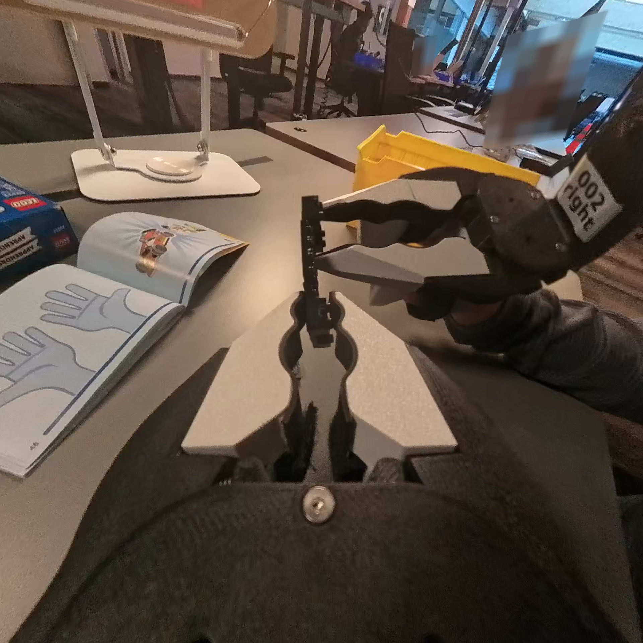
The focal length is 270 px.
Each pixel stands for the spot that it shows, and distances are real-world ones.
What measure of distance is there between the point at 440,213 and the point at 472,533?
0.170 m

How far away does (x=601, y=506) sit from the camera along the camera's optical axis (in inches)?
7.48

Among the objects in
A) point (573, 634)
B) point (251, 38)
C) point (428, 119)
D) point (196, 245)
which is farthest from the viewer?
point (428, 119)

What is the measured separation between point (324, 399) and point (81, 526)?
6.35 inches

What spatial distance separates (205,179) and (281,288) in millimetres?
257

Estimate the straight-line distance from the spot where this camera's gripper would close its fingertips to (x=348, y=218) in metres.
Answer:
0.056

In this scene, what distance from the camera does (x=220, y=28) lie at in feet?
1.041

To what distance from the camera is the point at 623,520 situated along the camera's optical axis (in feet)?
0.672

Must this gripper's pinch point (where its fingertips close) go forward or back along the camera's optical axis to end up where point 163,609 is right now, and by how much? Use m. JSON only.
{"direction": "back", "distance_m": 0.113}

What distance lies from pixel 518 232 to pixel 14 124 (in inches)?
126.54

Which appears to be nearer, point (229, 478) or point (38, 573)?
point (229, 478)

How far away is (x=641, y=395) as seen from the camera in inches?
9.16

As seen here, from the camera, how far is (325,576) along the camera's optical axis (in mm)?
42

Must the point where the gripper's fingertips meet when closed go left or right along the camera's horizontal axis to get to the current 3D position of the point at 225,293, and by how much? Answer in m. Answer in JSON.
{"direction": "left", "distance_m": 0.092}

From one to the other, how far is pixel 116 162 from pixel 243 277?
29.2 cm

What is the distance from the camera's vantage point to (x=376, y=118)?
1059 millimetres

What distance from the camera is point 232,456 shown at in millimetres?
62

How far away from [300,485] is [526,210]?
0.678ft

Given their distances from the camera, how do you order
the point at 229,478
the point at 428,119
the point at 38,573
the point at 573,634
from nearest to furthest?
1. the point at 573,634
2. the point at 229,478
3. the point at 38,573
4. the point at 428,119

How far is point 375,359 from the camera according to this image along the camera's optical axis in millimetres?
90

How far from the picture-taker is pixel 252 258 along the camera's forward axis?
0.303 metres

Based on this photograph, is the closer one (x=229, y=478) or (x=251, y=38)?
(x=229, y=478)

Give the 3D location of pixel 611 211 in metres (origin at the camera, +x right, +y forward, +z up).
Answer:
(0.147, 0.137, 0.056)

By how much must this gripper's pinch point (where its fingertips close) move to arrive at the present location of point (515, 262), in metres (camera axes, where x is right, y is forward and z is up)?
(0.112, 0.005, 0.019)

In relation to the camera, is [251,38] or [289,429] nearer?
[289,429]

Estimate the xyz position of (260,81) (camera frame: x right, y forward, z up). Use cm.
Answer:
(-50.7, 223.7, 199.0)

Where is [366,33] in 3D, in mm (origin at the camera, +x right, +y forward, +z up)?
(610, 3625, 3864)
